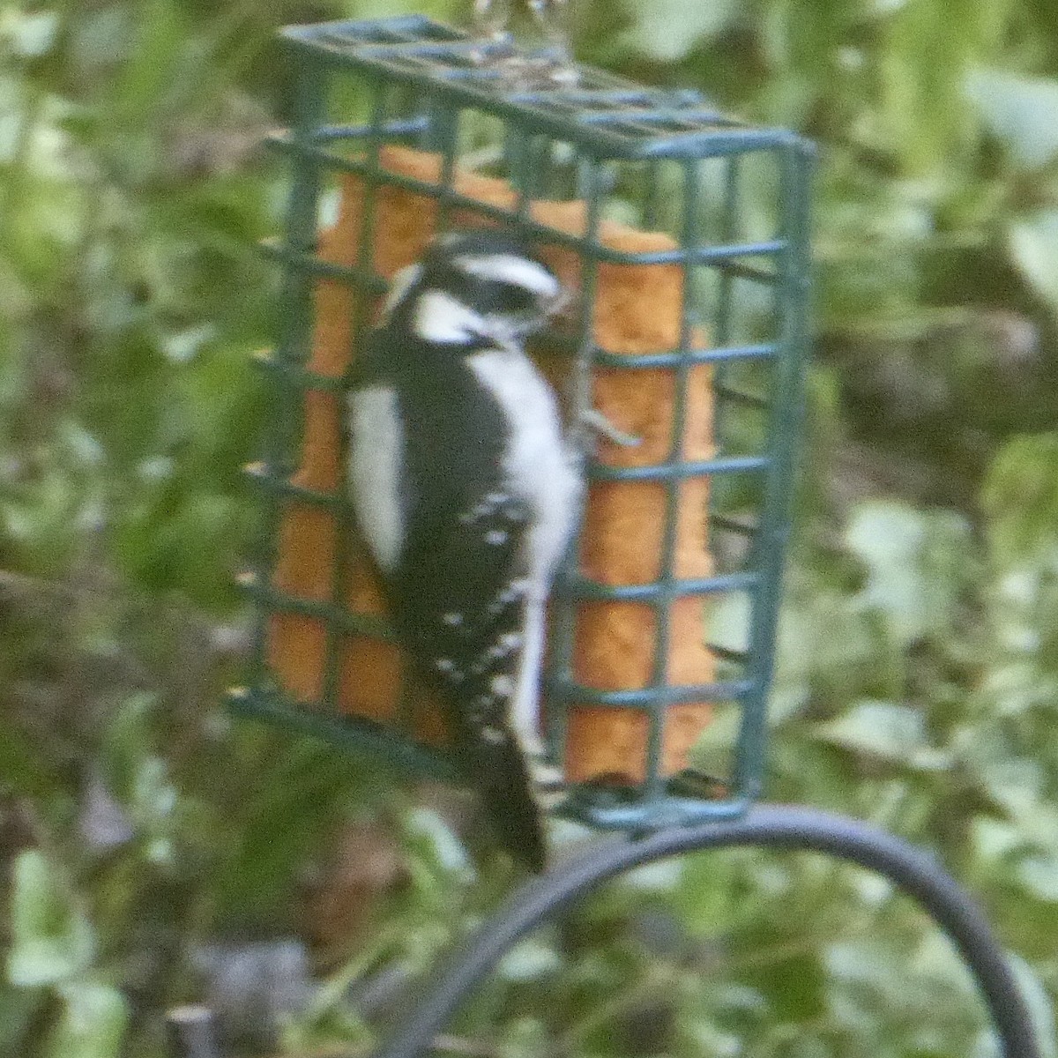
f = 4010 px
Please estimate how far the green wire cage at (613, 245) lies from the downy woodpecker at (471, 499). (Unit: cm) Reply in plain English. Best guess: 5.8 centimetres.
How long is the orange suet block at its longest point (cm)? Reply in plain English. Maybe 13.2 centimetres.
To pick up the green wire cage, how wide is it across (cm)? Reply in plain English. About 11.9 centimetres, judging by the image.
